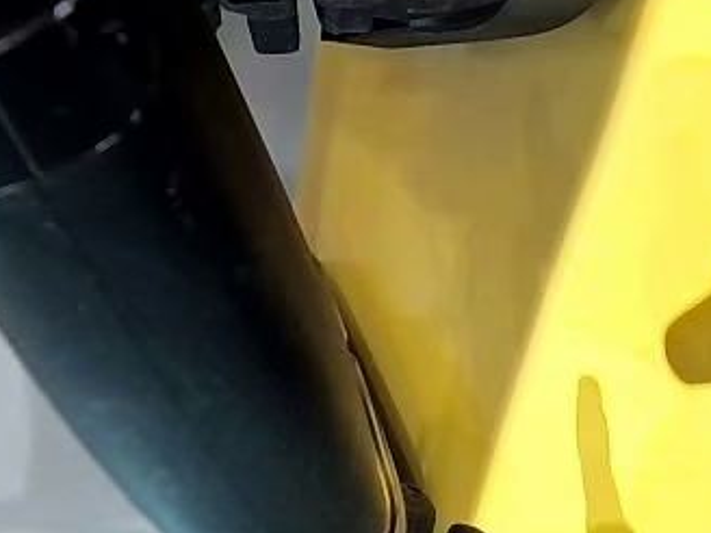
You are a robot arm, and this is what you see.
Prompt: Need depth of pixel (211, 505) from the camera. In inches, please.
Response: About 3.3 inches.

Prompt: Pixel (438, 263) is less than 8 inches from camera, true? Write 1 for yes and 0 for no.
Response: 0

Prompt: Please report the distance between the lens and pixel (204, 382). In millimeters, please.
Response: Depth: 72 millimeters.

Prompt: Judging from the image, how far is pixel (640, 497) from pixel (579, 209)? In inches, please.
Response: It's about 4.1 inches.

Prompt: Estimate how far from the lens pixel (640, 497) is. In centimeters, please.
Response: Somewhere near 24.5 centimeters.

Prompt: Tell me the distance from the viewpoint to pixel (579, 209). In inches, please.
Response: Maybe 10.5 inches.

